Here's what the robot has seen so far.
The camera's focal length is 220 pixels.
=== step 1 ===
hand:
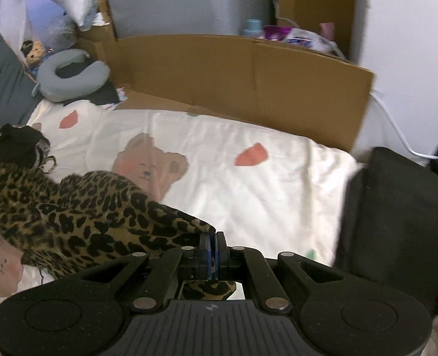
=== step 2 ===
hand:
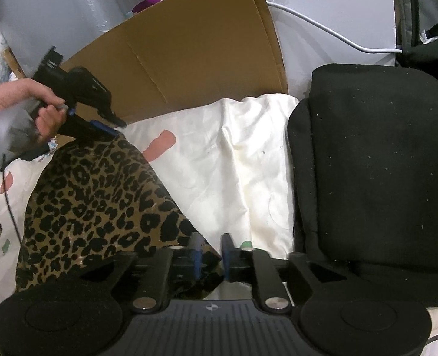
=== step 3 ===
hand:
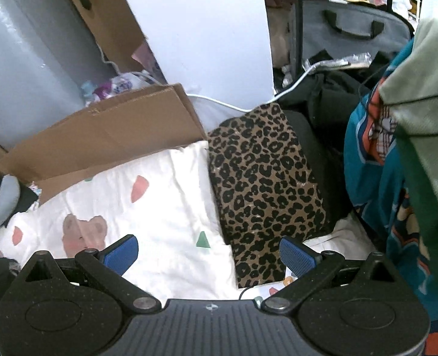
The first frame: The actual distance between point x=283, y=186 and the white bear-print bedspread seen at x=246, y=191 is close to 3 inches.
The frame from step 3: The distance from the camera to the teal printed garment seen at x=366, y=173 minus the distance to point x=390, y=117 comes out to 4 inches.
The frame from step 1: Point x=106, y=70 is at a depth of 26 inches.
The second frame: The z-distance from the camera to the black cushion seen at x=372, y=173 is 6 inches.
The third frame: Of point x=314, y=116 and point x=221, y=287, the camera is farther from point x=314, y=116.
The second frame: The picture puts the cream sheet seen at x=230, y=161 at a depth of 10 inches.
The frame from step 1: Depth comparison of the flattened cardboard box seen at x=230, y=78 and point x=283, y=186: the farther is the flattened cardboard box seen at x=230, y=78.
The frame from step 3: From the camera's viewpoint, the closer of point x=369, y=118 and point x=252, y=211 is point x=369, y=118.
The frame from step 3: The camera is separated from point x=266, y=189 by 17 inches.
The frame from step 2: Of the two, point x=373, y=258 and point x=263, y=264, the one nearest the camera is point x=263, y=264.
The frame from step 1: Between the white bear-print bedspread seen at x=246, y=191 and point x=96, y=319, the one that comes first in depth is point x=96, y=319.
